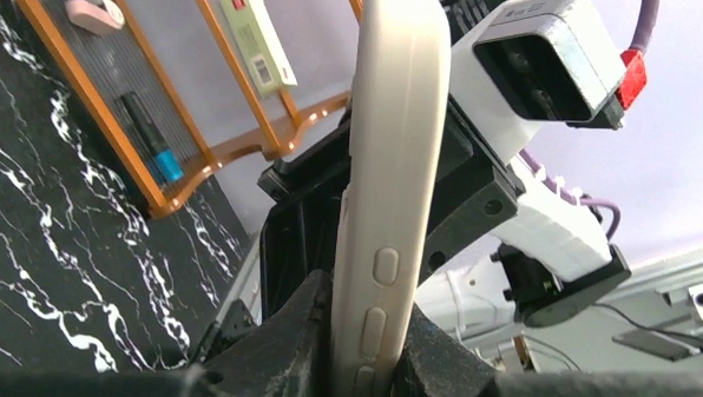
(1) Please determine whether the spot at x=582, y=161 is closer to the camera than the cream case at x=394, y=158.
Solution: No
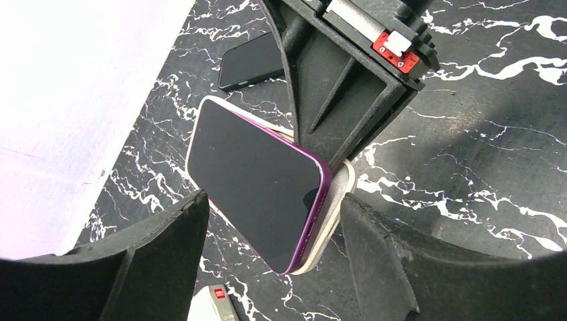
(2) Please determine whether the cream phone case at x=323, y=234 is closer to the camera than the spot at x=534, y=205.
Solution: Yes
